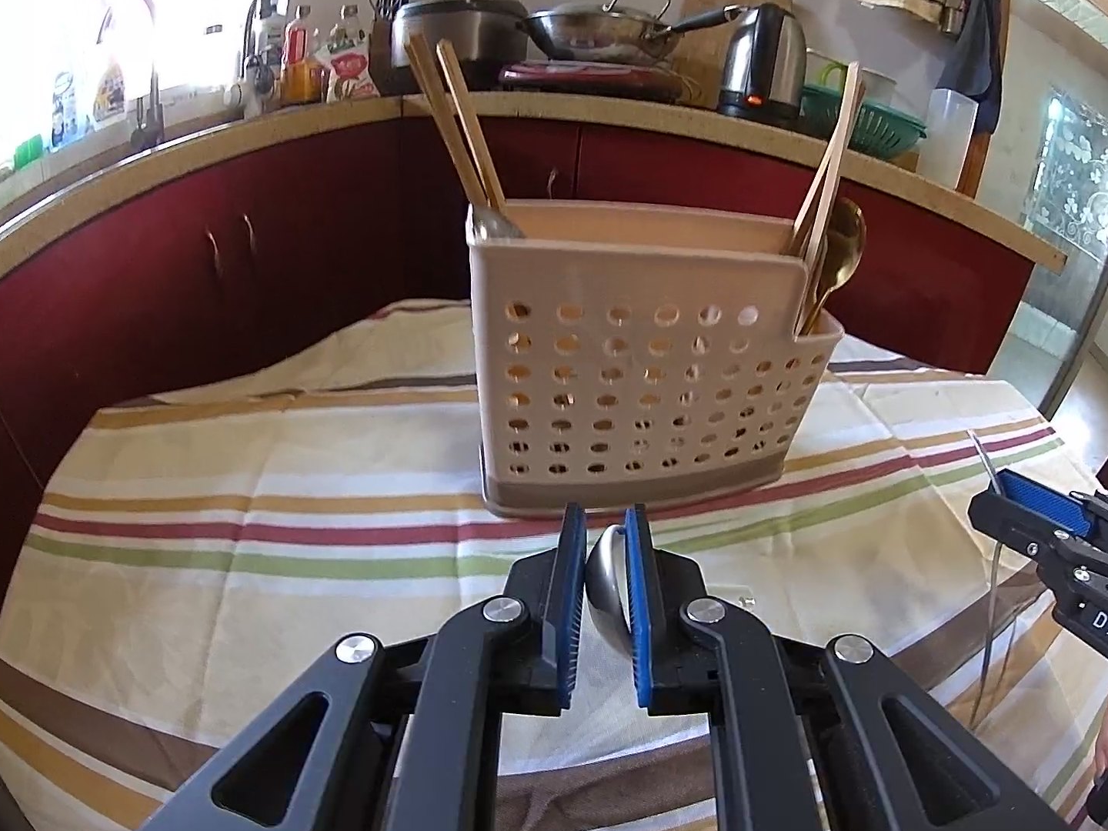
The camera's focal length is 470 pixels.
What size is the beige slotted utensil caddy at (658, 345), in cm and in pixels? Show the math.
Physical size ≈ 15.5 cm
Edge pixels: (650, 206), (669, 505)
Size in pixels = sqrt((669 - 650)^2 + (505 - 206)^2) = 300 px
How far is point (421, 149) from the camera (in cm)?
70.5
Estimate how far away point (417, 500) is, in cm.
23.6
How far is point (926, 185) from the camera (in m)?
0.477
